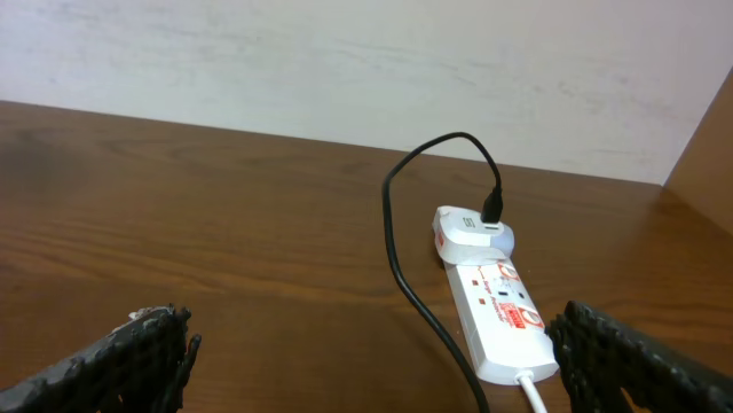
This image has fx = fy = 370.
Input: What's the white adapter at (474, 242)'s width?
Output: 0.050 m
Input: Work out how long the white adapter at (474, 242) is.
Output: 0.072 m
